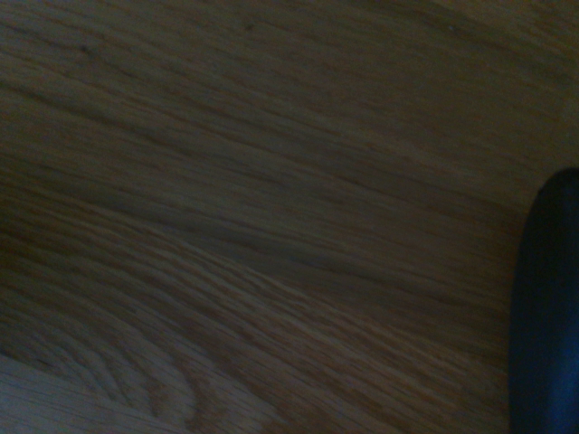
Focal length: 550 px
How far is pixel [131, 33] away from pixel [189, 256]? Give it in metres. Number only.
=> 0.075
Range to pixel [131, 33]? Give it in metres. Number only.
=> 0.179
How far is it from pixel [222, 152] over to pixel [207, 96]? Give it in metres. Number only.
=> 0.019
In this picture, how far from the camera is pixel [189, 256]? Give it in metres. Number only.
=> 0.169
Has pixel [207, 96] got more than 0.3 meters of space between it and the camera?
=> No
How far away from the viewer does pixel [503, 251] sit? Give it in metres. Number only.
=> 0.173
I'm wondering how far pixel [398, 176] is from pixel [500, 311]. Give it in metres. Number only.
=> 0.052
